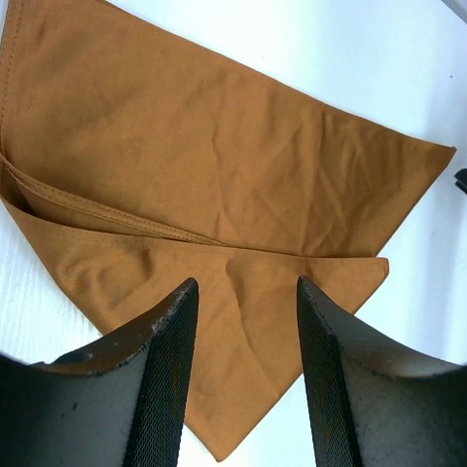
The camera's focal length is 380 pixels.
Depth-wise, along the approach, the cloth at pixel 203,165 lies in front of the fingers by 14.1 centimetres.
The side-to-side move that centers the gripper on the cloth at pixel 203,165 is 3.1 centimetres left.
